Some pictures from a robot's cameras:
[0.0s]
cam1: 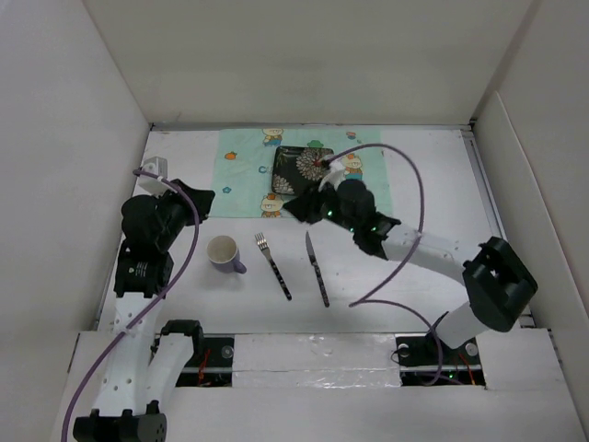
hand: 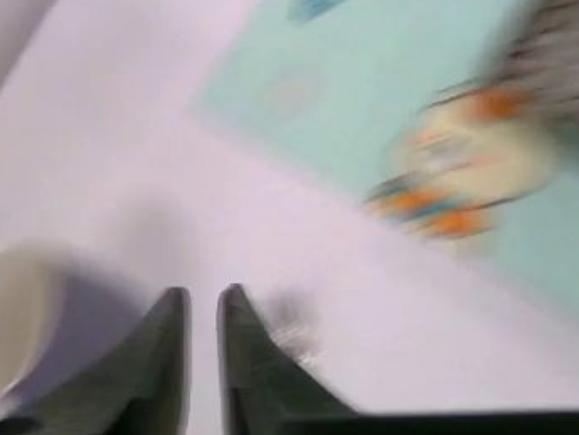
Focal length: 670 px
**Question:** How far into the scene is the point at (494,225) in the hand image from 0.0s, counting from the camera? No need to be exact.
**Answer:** ~32 centimeters

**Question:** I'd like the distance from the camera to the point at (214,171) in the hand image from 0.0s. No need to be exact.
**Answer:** ~43 centimeters

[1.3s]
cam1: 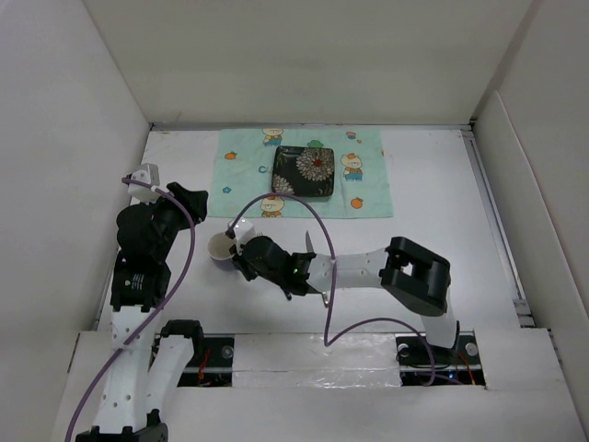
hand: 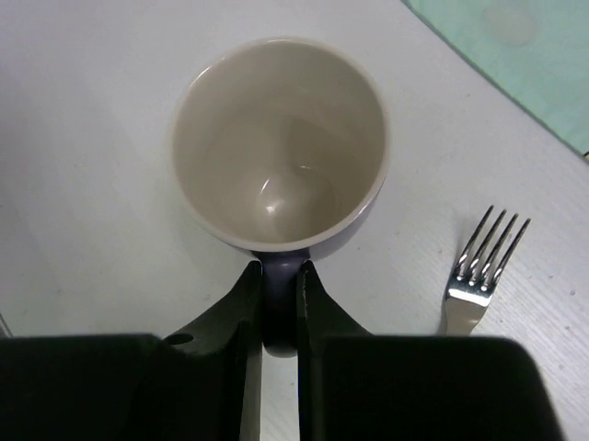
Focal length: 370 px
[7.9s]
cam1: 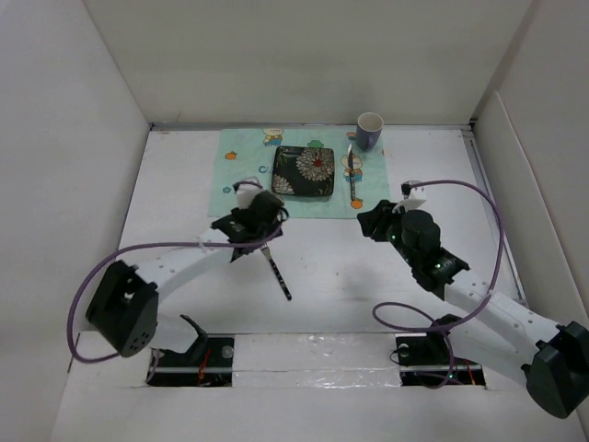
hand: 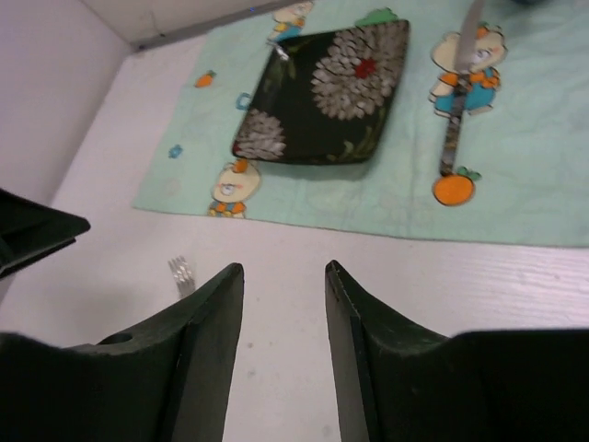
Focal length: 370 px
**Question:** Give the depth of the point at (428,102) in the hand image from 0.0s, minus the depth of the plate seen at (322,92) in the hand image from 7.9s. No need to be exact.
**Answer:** -9 centimeters

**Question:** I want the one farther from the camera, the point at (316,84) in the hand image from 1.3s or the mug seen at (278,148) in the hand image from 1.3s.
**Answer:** the mug seen at (278,148) in the hand image from 1.3s

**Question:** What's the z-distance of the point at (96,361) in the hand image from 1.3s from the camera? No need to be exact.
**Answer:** ~3 centimeters

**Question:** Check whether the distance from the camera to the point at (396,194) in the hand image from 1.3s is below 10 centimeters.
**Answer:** no

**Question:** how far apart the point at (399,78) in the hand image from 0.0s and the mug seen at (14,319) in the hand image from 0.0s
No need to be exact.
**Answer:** ~25 centimeters

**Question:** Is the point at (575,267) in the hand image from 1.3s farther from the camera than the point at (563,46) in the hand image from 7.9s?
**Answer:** no

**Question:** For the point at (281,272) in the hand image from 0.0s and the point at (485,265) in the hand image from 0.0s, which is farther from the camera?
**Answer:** the point at (281,272) in the hand image from 0.0s

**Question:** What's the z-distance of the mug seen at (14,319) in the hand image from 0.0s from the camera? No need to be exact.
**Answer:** ~34 centimeters

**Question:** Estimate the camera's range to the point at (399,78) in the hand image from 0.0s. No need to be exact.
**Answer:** ~37 centimeters

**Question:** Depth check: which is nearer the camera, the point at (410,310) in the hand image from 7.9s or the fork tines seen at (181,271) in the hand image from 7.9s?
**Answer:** the point at (410,310) in the hand image from 7.9s

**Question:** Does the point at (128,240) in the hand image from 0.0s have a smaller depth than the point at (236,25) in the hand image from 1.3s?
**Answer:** no

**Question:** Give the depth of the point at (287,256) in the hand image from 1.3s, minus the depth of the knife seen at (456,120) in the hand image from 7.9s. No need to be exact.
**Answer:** -22 centimeters

